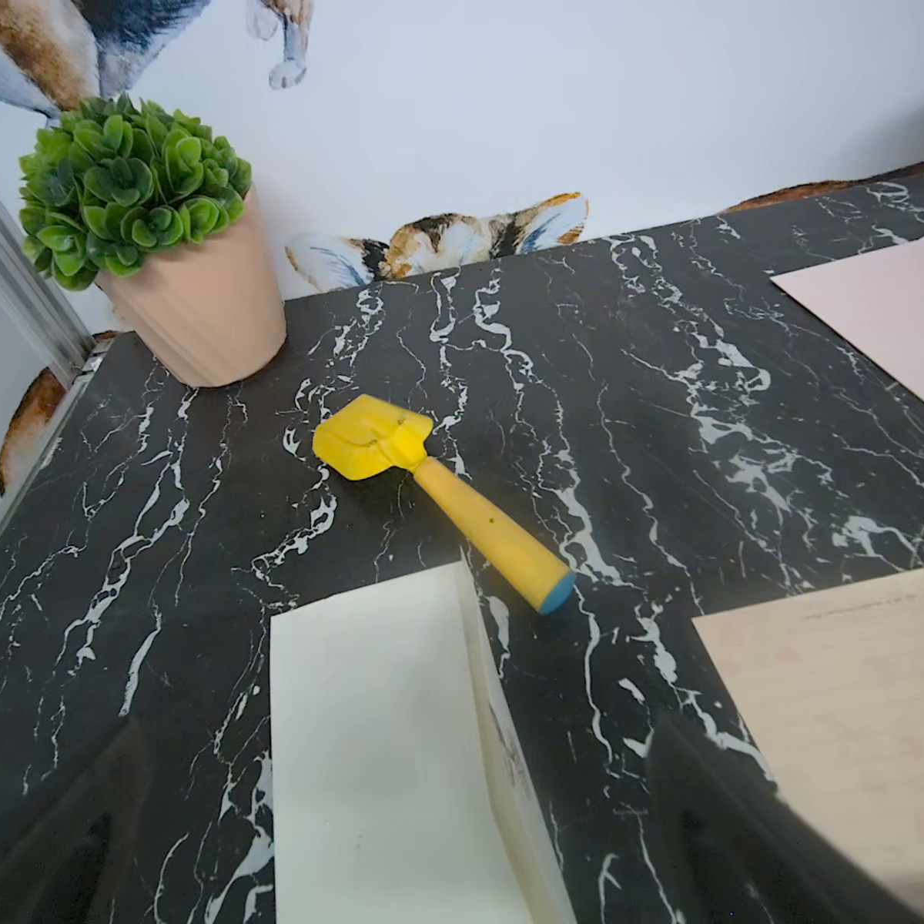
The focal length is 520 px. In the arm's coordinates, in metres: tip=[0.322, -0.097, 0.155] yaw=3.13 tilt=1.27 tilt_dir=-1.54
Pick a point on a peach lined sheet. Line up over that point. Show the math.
Peach lined sheet: at (923, 719)
Spot straight below the gripper: (462, 882)
Error right in the image ≈ 0.183 m
Error up in the image ≈ 0.041 m
Image right, in the arm's axes = (cos(yaw), sin(yaw)) = (cos(3.13), sin(3.13)) = (-1.000, 0.012)
Image up, in the arm's axes = (-sin(yaw), cos(yaw)) = (-0.012, -1.000)
Move = error right × image right + error up × image up = 0.183 × (-1.000, 0.012) + 0.041 × (-0.012, -1.000) = (-0.183, -0.039) m
Target = tip + move = (0.322, -0.097) + (-0.183, -0.039) = (0.139, -0.136) m
Distance to move = √((-0.183)² + (-0.039)²) = 0.187 m
Lined up before moving (within 0.02 m)? 0.187 ≥ 0.02, so no
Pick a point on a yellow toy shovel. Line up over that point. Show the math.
Yellow toy shovel: at (467, 513)
Spot straight below the gripper: (462, 882)
Error right in the image ≈ 0.017 m
Error up in the image ≈ 0.141 m
Image right, in the arm's axes = (cos(yaw), sin(yaw)) = (cos(3.13), sin(3.13)) = (-1.000, 0.012)
Image up, in the arm's axes = (-sin(yaw), cos(yaw)) = (-0.012, -1.000)
Move = error right × image right + error up × image up = 0.017 × (-1.000, 0.012) + 0.141 × (-0.012, -1.000) = (-0.019, -0.141) m
Target = tip + move = (0.322, -0.097) + (-0.019, -0.141) = (0.303, -0.238) m
Distance to move = √((-0.019)² + (-0.141)²) = 0.142 m
Lined up before moving (within 0.02 m)? 0.142 ≥ 0.02, so no
